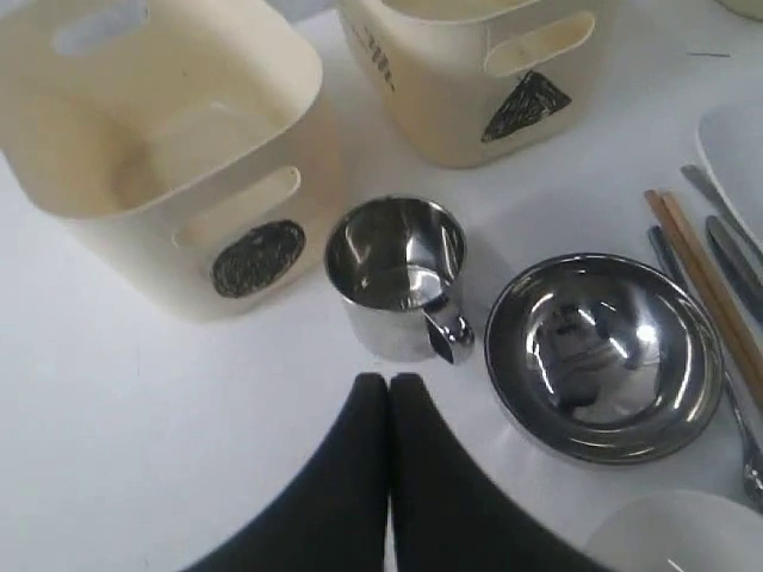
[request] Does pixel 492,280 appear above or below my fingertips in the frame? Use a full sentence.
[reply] Pixel 492,280 appears above the fingertips in the frame.
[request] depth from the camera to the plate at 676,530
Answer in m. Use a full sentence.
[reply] Seen from the camera, the plate at 676,530 lies at a depth of 0.282 m.
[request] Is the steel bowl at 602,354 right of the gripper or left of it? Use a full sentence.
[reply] To bring the tool in line with the steel bowl at 602,354, nudge it right.
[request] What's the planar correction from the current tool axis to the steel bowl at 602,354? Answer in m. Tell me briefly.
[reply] The gripper should go 0.121 m right and 0.091 m down.
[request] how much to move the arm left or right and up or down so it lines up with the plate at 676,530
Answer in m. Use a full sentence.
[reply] Before approaching the plate at 676,530, the arm must first move 0.139 m right and 0.148 m down.
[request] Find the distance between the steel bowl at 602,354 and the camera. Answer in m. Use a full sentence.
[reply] From where the picture was taken, the steel bowl at 602,354 is about 0.324 m away.
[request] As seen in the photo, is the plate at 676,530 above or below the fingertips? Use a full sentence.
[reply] In the photo, the plate at 676,530 is below the fingertips.
